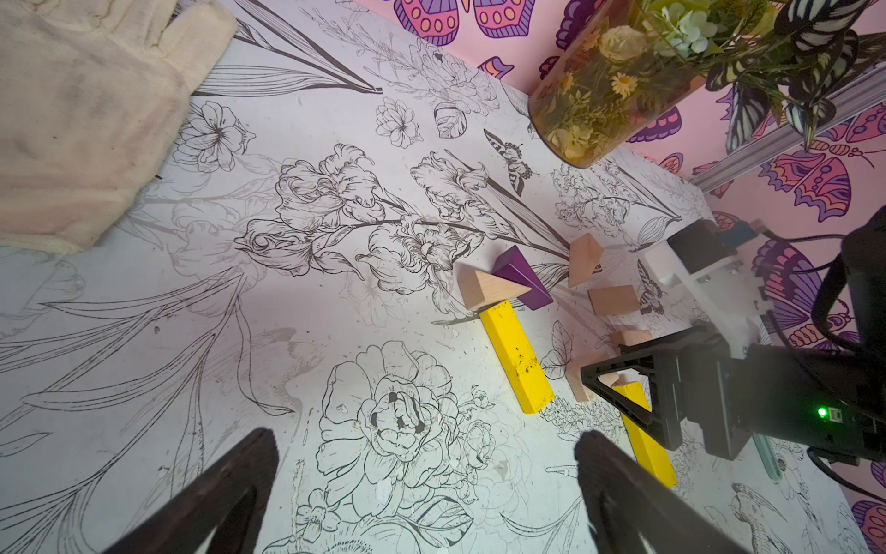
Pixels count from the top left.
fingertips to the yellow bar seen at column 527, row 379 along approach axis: 13.9 centimetres
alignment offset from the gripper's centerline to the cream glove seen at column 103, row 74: left by 22.1 centimetres and up by 10.5 centimetres
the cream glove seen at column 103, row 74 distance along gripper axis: 18.3 centimetres
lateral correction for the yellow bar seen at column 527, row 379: right
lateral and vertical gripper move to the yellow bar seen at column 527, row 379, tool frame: right by 8.6 centimetres and down by 11.3 centimetres
